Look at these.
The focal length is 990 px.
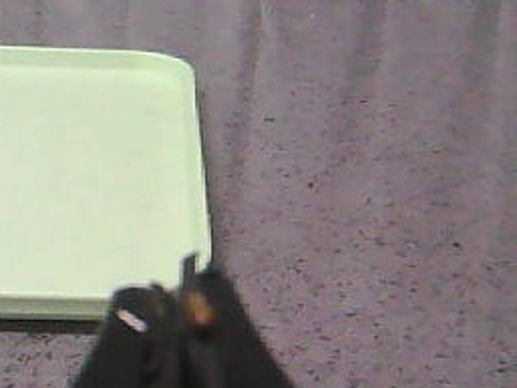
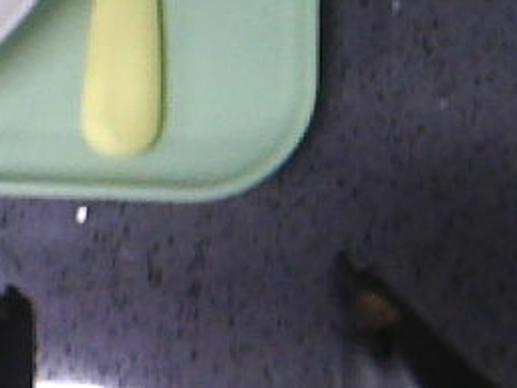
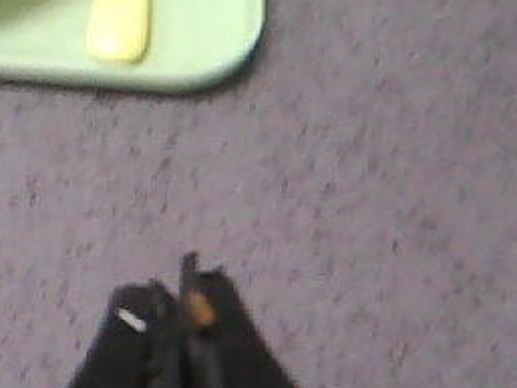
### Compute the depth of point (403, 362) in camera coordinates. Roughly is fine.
31 centimeters.

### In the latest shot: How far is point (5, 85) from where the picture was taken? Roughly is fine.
35 centimeters.

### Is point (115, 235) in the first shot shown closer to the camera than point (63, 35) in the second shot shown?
No.

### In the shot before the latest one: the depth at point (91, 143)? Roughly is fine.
27 centimeters.

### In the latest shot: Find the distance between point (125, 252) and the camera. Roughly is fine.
32 centimeters.

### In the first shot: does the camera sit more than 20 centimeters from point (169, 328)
No.

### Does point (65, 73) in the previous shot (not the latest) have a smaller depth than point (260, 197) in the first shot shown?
Yes.

